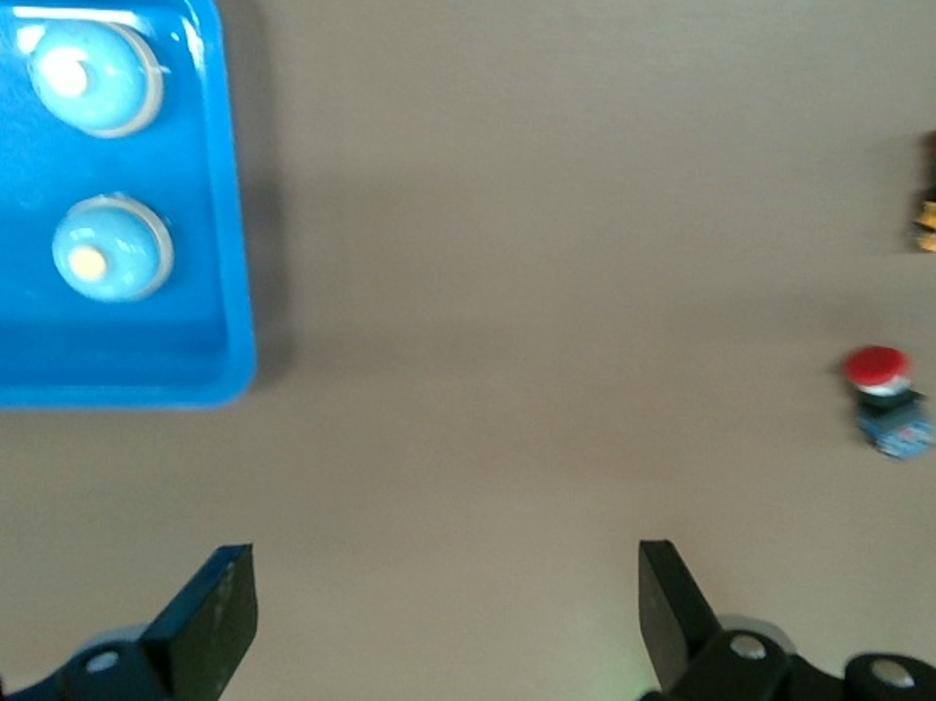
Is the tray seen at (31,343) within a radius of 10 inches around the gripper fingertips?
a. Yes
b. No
b
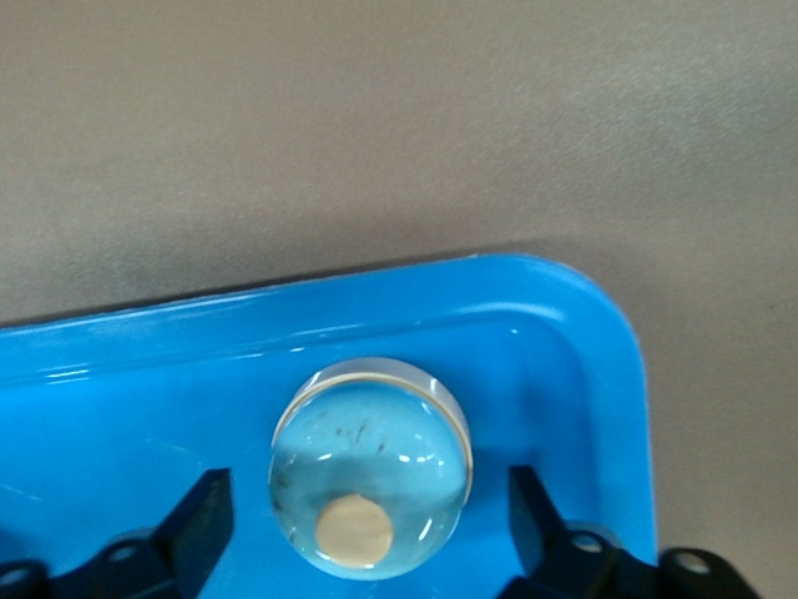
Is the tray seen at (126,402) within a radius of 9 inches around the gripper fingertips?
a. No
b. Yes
b
